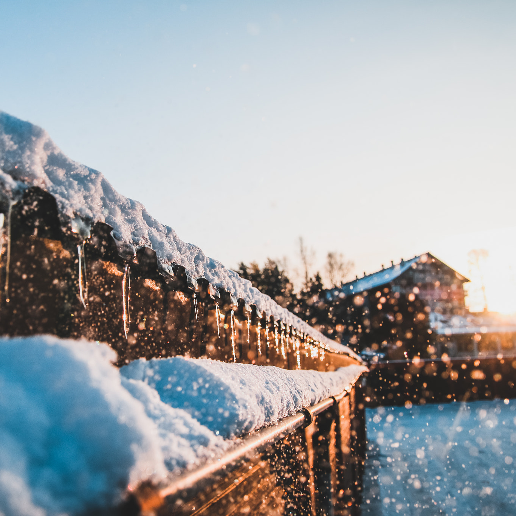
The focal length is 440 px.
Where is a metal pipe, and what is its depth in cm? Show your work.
Location: (249, 445)
Opposite edges: (153, 495), (354, 382)
Size in pixels = √((354 − 153)² + (495 − 382)²) = 231 px
Real size ≈ 148.1 cm
Depth = focal length × real size ÷ size in pixels = 440 × 148.1 ÷ 231 = 282.1 cm
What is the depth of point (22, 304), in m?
2.626
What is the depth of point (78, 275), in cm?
300.7
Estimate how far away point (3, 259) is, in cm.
252.3
